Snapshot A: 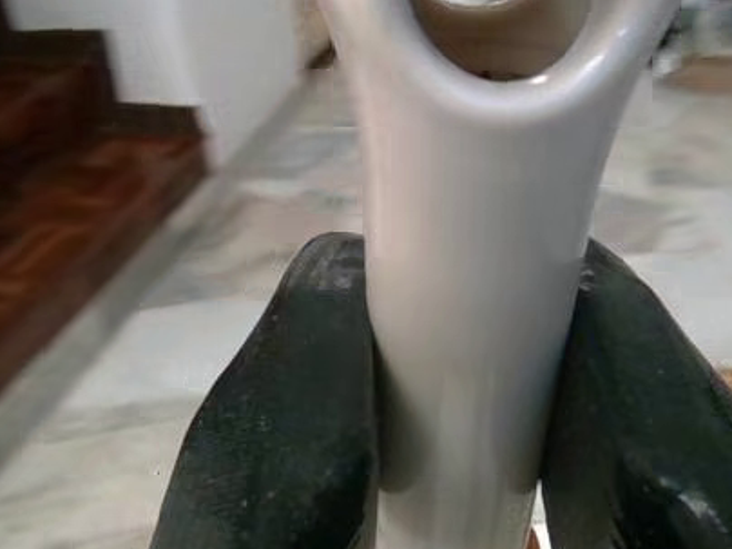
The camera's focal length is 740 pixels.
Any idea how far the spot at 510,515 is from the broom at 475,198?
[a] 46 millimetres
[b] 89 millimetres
[a]
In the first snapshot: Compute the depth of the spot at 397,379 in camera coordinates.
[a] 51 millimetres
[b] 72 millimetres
[b]
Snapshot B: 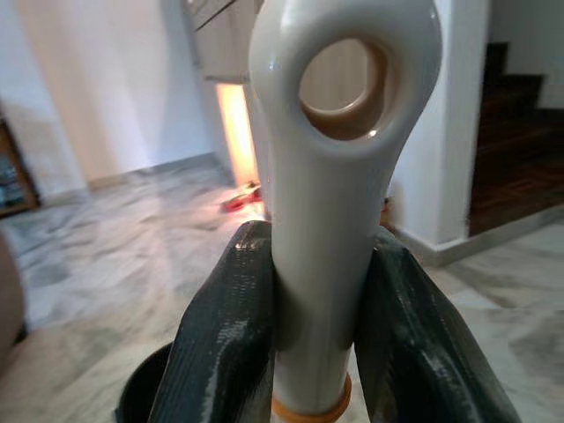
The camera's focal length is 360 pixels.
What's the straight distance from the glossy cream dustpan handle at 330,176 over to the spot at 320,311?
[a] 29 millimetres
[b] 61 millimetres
[a]
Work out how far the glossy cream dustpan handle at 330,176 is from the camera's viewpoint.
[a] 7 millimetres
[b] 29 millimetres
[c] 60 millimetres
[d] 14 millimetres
[c]
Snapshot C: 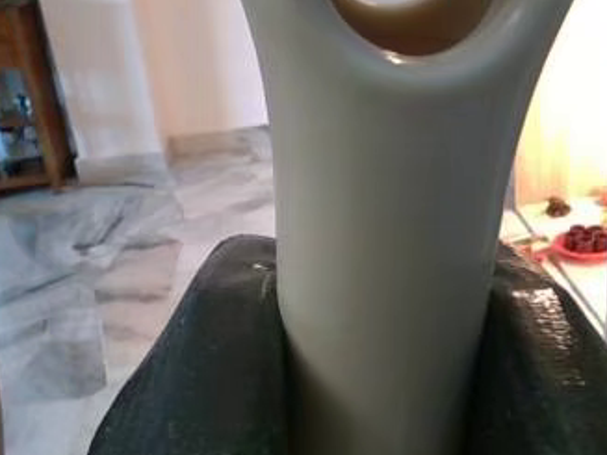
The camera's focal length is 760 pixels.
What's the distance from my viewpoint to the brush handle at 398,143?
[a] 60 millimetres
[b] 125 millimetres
[a]
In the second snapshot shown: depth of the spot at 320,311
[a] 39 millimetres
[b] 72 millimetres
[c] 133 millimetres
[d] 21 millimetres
[b]
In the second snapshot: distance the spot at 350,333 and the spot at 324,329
12 millimetres
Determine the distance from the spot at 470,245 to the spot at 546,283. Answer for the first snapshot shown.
10 millimetres
